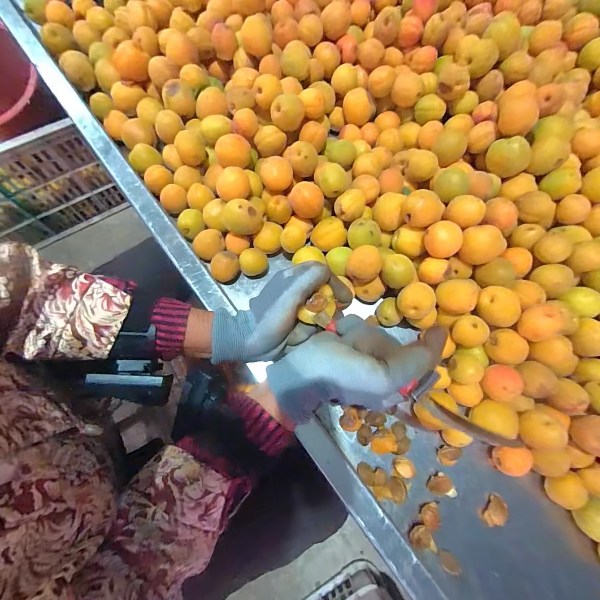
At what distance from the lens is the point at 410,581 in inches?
10.47

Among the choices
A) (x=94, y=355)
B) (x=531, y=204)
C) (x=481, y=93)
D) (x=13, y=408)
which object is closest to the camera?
(x=13, y=408)

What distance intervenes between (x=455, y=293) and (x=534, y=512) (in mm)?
258

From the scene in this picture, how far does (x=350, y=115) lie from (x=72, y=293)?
1.428 feet

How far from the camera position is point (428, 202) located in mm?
344

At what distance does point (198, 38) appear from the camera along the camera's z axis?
443mm

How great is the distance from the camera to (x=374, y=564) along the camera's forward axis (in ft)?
2.050

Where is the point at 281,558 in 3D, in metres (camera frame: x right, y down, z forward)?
(-0.019, 0.265, 0.308)

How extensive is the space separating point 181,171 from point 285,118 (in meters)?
0.156

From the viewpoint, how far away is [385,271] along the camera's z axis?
35.5cm

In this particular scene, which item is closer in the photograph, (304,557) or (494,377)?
(494,377)

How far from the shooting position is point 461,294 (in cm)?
34.4

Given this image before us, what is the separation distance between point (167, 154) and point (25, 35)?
279mm

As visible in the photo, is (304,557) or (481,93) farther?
(304,557)

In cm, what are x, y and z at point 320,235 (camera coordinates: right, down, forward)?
(2.7, -8.3, 38.6)

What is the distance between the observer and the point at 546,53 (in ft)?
1.461

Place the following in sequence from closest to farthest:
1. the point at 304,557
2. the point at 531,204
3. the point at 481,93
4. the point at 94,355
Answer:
1. the point at 94,355
2. the point at 531,204
3. the point at 481,93
4. the point at 304,557

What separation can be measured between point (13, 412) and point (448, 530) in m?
0.411

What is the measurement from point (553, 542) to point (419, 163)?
0.469 metres

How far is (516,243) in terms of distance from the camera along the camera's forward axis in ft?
1.272

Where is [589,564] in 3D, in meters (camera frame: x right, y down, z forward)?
(0.320, 0.293, 0.332)

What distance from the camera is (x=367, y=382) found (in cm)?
22.6
